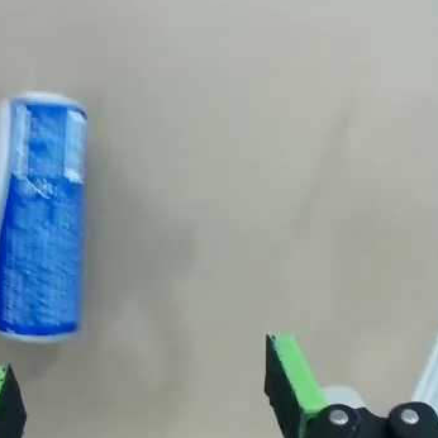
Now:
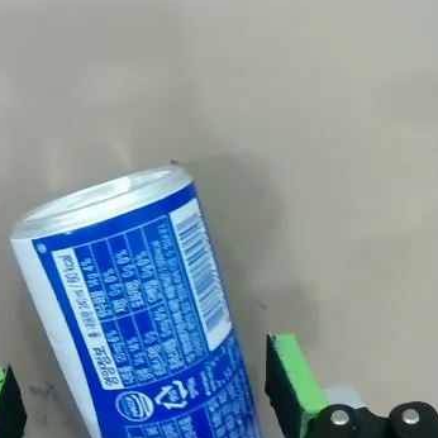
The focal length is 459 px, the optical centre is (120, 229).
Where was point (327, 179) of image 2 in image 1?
[141, 169]
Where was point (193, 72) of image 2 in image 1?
[87, 94]
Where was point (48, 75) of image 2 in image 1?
[20, 71]
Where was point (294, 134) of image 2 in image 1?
[129, 141]
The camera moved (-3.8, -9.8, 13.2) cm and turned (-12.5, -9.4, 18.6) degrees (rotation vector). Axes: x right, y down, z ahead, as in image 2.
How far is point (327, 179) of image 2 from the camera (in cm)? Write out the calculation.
Same point in image 1: (141, 169)
Lens distortion: too large to triangulate
Depth ≈ 16.0 cm
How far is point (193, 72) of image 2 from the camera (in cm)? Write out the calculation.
Same point in image 1: (87, 94)
Lens distortion: too large to triangulate
Depth ≈ 14.8 cm
